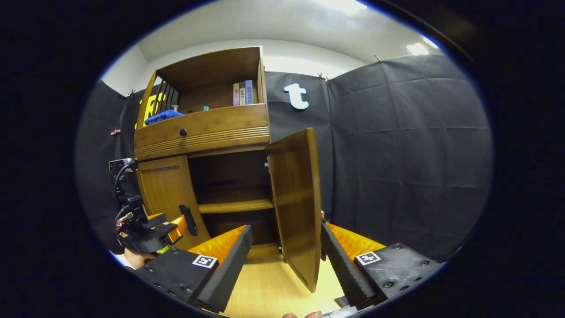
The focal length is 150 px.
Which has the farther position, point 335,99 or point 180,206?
point 335,99

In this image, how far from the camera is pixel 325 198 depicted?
1237 mm

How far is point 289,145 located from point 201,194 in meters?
0.663

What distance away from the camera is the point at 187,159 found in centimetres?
40.1

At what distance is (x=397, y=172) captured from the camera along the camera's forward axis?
2.344ft

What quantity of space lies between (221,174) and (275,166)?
56.2cm

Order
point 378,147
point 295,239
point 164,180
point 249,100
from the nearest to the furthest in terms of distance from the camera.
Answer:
point 295,239, point 164,180, point 249,100, point 378,147

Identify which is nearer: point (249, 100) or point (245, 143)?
point (245, 143)

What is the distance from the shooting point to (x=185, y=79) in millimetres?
573

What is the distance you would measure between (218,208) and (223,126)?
1.088 ft

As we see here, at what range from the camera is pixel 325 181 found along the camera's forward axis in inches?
48.64

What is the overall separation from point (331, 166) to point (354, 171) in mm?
245

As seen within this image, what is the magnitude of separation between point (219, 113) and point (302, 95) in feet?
3.173

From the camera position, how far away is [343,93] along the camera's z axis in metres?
1.083

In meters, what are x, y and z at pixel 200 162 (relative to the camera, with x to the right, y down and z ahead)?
(-0.510, -0.001, 0.761)

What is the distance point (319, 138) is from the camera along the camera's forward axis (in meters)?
1.200

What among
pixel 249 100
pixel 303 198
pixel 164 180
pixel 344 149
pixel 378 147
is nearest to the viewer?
pixel 303 198

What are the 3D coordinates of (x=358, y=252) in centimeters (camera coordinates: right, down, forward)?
(5.5, 7.5, 7.3)

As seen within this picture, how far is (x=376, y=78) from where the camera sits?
0.737 metres

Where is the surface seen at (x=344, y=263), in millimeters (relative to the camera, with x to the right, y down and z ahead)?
(40, 76, 64)

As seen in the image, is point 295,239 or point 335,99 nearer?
point 295,239

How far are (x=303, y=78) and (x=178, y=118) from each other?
1.242 metres

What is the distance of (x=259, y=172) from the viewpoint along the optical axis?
864mm
